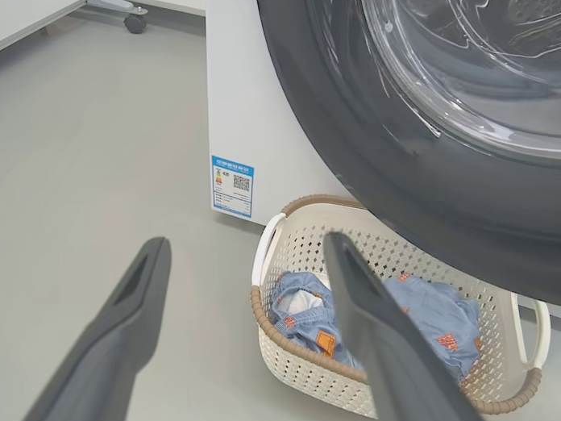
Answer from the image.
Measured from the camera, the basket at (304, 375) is 16 in away.
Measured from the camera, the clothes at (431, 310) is 18 in away.
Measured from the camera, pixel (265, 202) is 23 in away.
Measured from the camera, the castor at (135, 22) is 40 in away.
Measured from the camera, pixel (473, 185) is 16 in away.
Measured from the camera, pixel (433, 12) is 15 in away.
